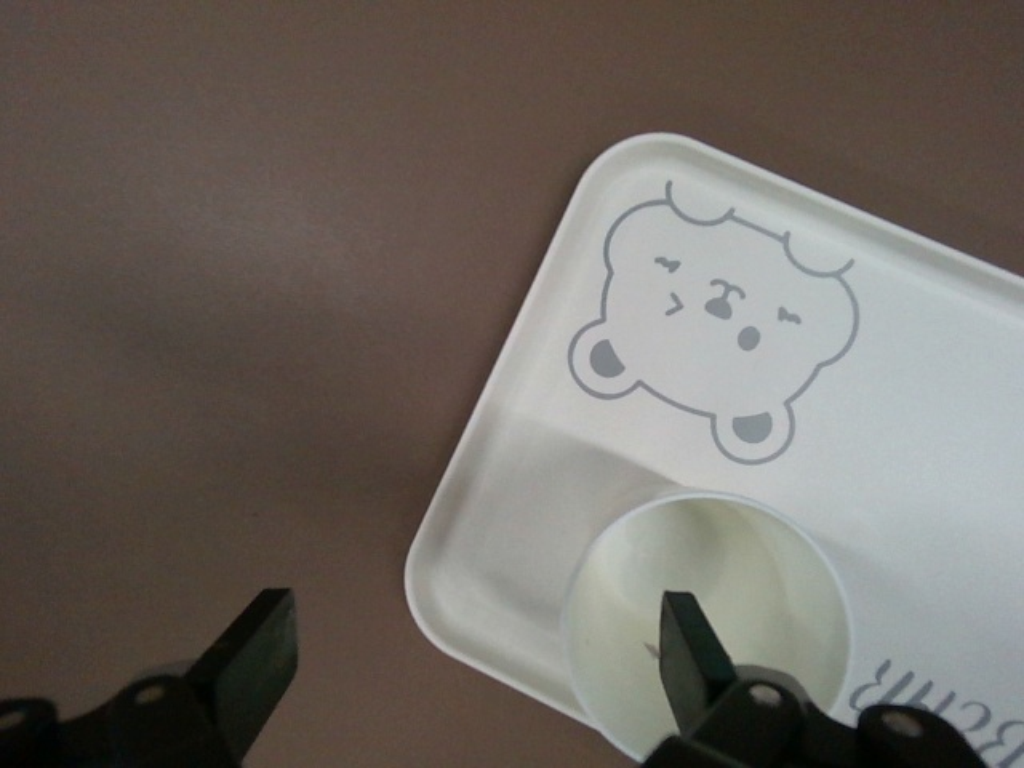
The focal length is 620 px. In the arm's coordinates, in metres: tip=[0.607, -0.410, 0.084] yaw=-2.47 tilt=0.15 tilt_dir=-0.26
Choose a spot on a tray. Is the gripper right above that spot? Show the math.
Tray: at (730, 332)
Spot straight below the gripper: (511, 552)
Error right in the picture ≈ 0.088 m
Error up in the picture ≈ 0.086 m
Picture right, in the arm's axes = (cos(yaw), sin(yaw)) = (cos(-2.47), sin(-2.47)) = (-0.783, -0.622)
Picture up, in the arm's axes = (-sin(yaw), cos(yaw)) = (0.622, -0.783)
Move = error right · picture right + error up · picture up = 0.088 · (-0.783, -0.622) + 0.086 · (0.622, -0.783) = (-0.015, -0.122) m
New position = tip + move = (0.607, -0.410) + (-0.015, -0.122) = (0.592, -0.532) m
Length of the move = √((-0.015)² + (-0.122)²) = 0.123 m
Lined up (within 0.02 m)? 0.123 ≥ 0.02, so no
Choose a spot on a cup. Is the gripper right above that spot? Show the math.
Cup: at (770, 592)
Spot straight below the gripper: (511, 552)
Error right in the picture ≈ 0.096 m
Error up in the picture ≈ -0.011 m
Picture right, in the arm's axes = (cos(yaw), sin(yaw)) = (cos(-2.47), sin(-2.47)) = (-0.783, -0.622)
Picture up, in the arm's axes = (-sin(yaw), cos(yaw)) = (0.622, -0.783)
Move = error right · picture right + error up · picture up = 0.096 · (-0.783, -0.622) + (-0.011) · (0.622, -0.783) = (-0.082, -0.051) m
New position = tip + move = (0.607, -0.410) + (-0.082, -0.051) = (0.525, -0.461) m
Length of the move = √((-0.082)² + (-0.051)²) = 0.097 m
Lined up (within 0.02 m)? 0.097 ≥ 0.02, so no
